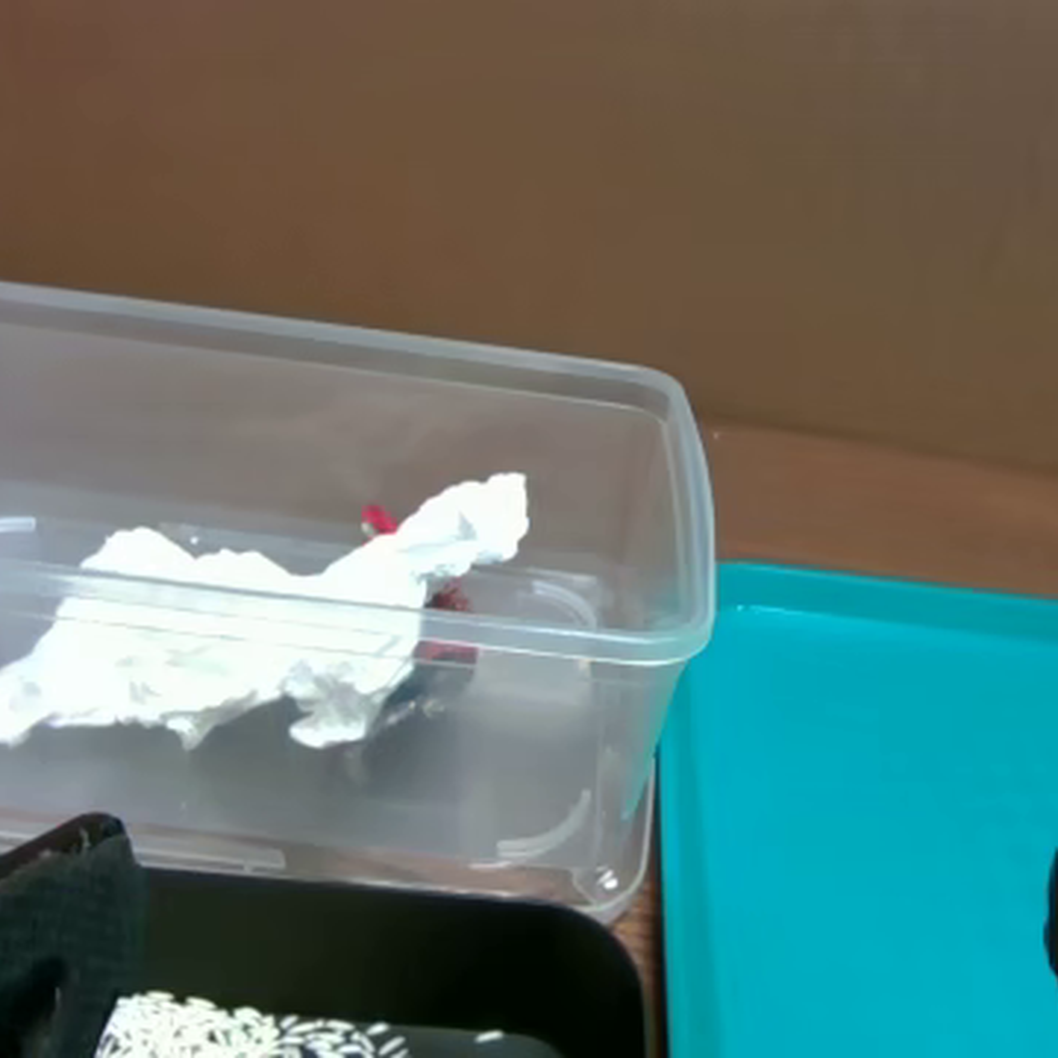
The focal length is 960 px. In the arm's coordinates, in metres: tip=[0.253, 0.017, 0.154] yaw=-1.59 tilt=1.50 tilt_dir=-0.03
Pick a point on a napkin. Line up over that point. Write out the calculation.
Napkin: at (248, 630)
Spot straight below the gripper: below the picture
Gap right in the picture ≈ -0.075 m
Gap up in the picture ≈ 0.124 m
Picture right, in the arm's axes = (cos(yaw), sin(yaw)) = (cos(-1.59), sin(-1.59)) = (-0.019, -1.000)
Picture up, in the arm's axes = (-sin(yaw), cos(yaw)) = (1.000, -0.019)
Move = gap right × picture right + gap up × picture up = -0.075 × (-0.019, -1.000) + 0.124 × (1.000, -0.019) = (0.125, 0.073) m
Goal = tip + move = (0.253, 0.017) + (0.125, 0.073) = (0.378, 0.090) m
Length of the move = √(0.125² + 0.073²) = 0.145 m
Lined up before the move (within 0.02 m)? 0.145 ≥ 0.02, so no
